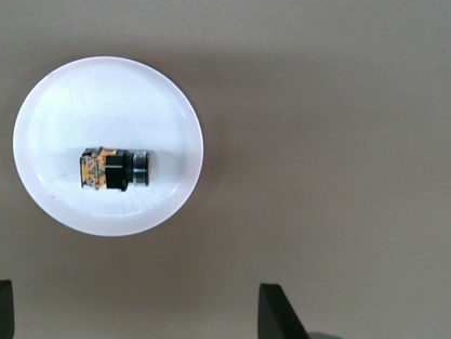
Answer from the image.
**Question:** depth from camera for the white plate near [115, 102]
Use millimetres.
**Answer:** 411

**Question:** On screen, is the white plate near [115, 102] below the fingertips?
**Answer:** no

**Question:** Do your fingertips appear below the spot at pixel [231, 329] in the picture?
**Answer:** no

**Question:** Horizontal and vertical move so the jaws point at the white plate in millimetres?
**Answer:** left 38; up 69

